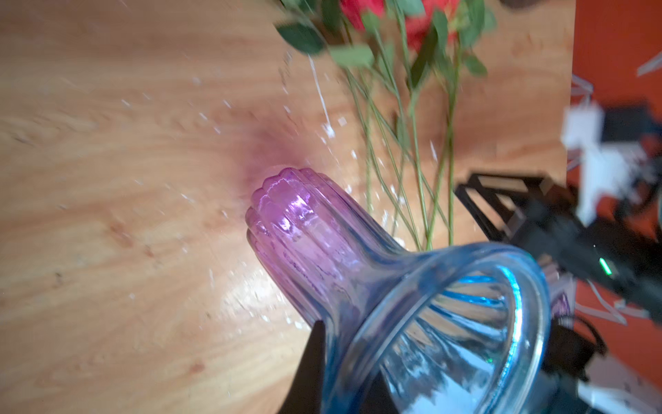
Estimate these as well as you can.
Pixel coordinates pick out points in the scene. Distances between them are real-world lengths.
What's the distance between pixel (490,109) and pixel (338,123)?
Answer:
11.3 inches
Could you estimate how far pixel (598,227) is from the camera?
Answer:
8.2 inches
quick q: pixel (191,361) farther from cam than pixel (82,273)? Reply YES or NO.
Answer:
YES
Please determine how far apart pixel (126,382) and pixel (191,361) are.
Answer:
2.4 inches
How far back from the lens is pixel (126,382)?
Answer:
9.9 inches
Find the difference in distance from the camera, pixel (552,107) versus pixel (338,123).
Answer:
6.5 inches
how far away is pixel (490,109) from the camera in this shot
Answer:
15.8 inches
